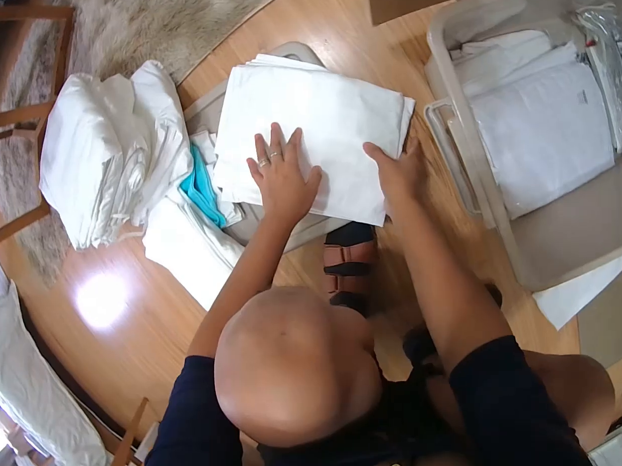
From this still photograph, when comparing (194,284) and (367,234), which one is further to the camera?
(194,284)

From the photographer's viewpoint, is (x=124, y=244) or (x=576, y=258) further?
(x=124, y=244)

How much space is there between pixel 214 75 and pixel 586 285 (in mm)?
890

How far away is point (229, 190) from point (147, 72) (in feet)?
0.994

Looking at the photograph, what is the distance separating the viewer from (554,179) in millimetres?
366

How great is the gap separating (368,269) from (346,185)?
16.7 centimetres

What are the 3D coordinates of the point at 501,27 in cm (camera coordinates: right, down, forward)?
(28.8, -33.2, 33.7)

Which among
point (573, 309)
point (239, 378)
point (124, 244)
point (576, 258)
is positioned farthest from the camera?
point (124, 244)

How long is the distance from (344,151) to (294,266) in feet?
0.878

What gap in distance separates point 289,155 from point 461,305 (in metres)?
0.305

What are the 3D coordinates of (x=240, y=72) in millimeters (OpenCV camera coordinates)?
(-120, -263, 452)

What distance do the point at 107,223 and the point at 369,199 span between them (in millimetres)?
470

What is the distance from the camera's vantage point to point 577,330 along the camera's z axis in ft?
1.713

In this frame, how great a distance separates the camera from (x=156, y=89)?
47.0cm

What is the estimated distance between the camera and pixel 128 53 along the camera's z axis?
0.500 m

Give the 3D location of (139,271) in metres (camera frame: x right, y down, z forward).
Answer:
(-0.477, 0.099, 0.759)

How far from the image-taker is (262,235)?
1.300ft

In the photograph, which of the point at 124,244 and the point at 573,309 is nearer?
the point at 573,309

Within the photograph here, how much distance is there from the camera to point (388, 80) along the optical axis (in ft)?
1.494

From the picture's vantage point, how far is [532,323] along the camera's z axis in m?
0.550

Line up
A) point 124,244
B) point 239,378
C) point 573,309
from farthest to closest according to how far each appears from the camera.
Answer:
point 124,244, point 573,309, point 239,378

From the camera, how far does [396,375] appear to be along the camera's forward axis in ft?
1.659

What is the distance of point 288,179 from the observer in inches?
16.78
